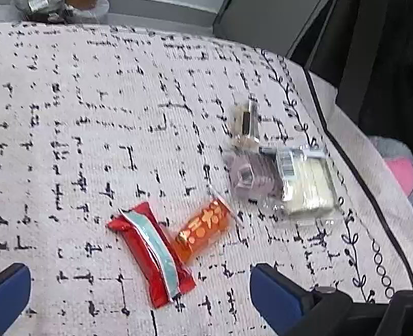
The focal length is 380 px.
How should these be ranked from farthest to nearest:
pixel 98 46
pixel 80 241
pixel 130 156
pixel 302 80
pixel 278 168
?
pixel 302 80 → pixel 98 46 → pixel 278 168 → pixel 130 156 → pixel 80 241

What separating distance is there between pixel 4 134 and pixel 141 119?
0.114 meters

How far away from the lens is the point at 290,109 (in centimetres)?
39.2

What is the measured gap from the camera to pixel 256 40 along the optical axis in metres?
1.257

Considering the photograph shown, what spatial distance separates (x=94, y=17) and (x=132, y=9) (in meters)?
0.235

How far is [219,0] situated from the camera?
1.398 m

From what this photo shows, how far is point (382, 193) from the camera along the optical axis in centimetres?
34.8

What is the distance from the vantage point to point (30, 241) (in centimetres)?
21.8

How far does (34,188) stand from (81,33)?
18.7 cm

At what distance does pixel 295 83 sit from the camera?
17.54 inches

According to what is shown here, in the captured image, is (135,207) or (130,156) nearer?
(135,207)

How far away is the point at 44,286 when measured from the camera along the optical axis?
204mm

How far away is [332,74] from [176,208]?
303mm

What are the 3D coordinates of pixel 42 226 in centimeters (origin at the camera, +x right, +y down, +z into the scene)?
(-10.4, 3.8, 22.7)

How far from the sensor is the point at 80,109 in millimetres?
293

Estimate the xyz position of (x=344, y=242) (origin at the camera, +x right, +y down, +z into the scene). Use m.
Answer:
(0.122, 0.063, 0.312)

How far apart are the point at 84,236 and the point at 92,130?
9.1 cm

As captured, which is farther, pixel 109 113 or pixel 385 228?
pixel 385 228

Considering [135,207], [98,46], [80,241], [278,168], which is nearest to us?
[80,241]

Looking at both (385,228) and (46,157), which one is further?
(385,228)

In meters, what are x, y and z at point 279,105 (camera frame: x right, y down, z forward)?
(0.078, -0.065, 0.393)

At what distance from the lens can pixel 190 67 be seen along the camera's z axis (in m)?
0.386

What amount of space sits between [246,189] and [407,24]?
276 mm
